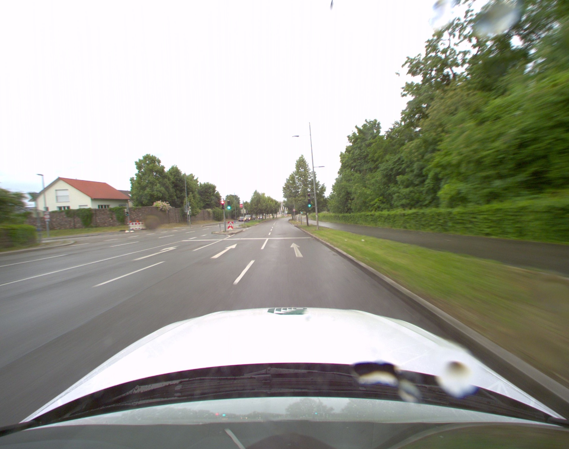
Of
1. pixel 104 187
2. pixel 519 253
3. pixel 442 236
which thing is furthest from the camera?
pixel 104 187

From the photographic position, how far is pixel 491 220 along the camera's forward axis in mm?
9607

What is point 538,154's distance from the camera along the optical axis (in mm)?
9216

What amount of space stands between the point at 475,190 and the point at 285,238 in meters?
10.3

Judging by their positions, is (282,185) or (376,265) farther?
(282,185)

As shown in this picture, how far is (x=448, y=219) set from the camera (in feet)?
40.9

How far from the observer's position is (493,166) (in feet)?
33.0

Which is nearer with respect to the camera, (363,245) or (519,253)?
(519,253)

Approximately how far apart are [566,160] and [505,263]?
883 cm

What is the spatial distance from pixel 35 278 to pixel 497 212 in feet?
50.0

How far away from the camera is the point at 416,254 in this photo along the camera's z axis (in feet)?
22.4

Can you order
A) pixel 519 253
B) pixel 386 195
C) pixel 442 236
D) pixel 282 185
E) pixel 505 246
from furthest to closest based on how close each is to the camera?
pixel 282 185 → pixel 386 195 → pixel 442 236 → pixel 505 246 → pixel 519 253

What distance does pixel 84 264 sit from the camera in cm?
818

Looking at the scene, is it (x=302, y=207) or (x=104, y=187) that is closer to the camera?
(x=302, y=207)

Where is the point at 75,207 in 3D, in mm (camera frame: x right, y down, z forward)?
(-36656, -3063, 42341)

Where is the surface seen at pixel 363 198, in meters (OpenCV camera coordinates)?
(8.59, -2.78, 26.38)

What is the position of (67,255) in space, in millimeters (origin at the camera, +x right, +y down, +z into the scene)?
(-9232, 1309, 10340)

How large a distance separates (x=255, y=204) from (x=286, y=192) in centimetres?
3095

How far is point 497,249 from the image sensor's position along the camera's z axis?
6281mm

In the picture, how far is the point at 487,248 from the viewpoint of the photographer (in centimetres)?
661

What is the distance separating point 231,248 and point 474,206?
10754 millimetres

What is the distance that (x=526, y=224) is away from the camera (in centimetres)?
804

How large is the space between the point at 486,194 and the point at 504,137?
3063mm
